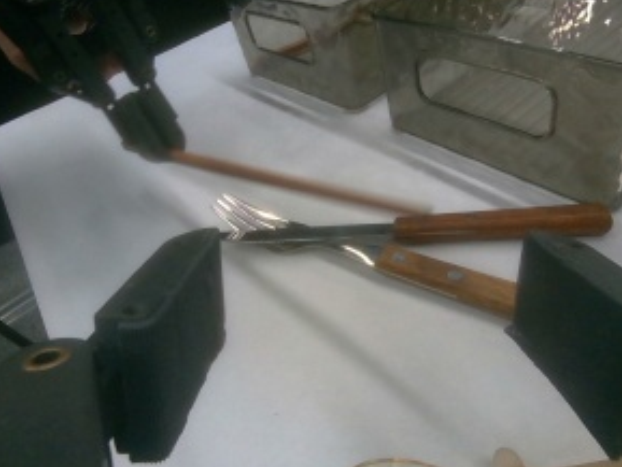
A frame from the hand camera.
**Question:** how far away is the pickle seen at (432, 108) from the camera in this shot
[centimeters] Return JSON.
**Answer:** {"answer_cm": null}

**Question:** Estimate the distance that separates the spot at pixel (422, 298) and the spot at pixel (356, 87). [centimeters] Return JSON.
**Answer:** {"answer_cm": 18}

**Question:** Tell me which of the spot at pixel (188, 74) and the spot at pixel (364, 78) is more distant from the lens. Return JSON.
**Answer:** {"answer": "spot at pixel (188, 74)"}

